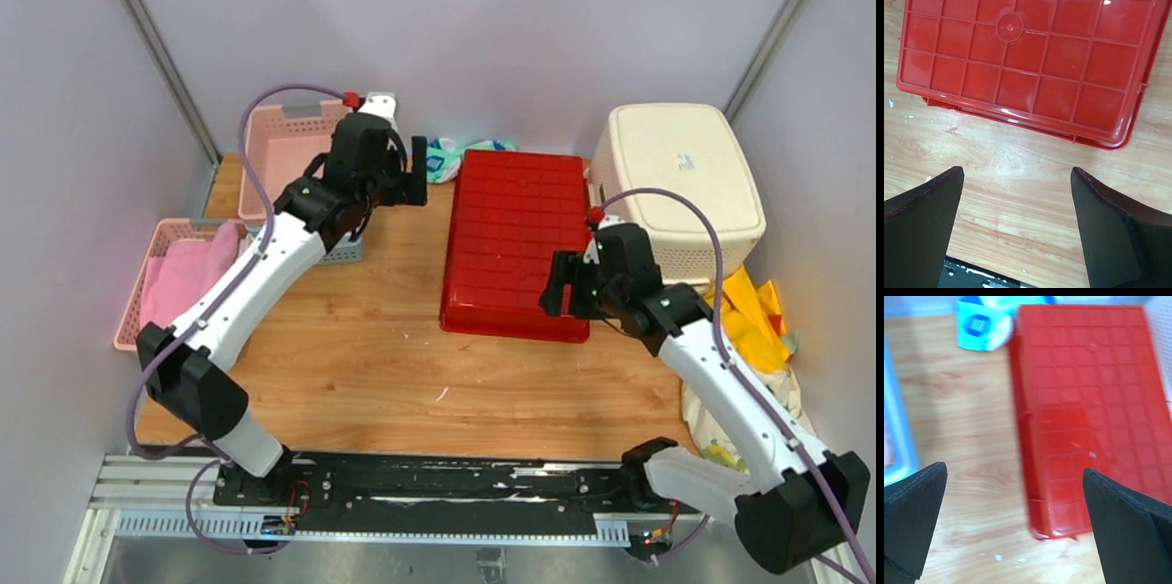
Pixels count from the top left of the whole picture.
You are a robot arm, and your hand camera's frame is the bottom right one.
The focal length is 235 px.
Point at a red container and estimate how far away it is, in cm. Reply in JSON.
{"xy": [1089, 416], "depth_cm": 39.6}
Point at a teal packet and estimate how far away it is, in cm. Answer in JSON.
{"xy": [980, 323], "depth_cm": 45.2}
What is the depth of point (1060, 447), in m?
0.376
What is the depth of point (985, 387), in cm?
45.7
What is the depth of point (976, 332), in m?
0.454
